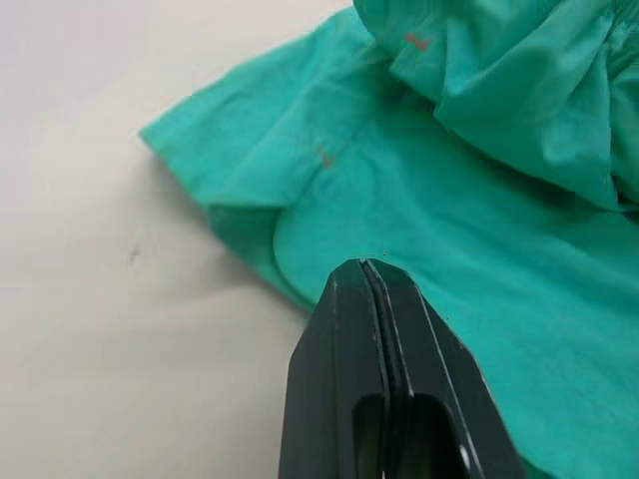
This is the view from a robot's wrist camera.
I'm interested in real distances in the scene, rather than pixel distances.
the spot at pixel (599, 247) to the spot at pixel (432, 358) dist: 116 millimetres
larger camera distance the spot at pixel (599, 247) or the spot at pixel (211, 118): The spot at pixel (211, 118)
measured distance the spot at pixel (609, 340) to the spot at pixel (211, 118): 166 millimetres
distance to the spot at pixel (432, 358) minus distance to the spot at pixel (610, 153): -78 millimetres
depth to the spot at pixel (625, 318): 125 millimetres
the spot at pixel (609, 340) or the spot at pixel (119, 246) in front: The spot at pixel (609, 340)
